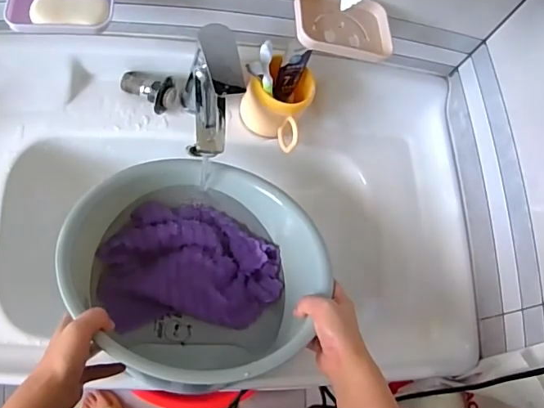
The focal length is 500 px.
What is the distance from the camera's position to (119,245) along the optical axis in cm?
61.5

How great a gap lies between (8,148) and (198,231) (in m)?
0.288

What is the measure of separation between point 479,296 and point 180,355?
43.9 centimetres

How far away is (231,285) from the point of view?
642mm

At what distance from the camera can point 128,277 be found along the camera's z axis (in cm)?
61.1

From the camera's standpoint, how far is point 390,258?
73.4 cm

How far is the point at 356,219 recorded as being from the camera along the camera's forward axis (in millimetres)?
747

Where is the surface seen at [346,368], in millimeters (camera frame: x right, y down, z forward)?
(75, 160, 472)

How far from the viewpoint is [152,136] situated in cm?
69.8

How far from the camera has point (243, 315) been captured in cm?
63.7

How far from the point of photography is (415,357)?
65.9 centimetres

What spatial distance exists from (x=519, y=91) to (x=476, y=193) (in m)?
0.173

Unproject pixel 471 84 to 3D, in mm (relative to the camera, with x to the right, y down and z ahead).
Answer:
(316, -187, 732)

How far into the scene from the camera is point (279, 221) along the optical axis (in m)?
0.644

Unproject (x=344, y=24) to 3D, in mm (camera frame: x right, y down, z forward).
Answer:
(94, -224, 599)
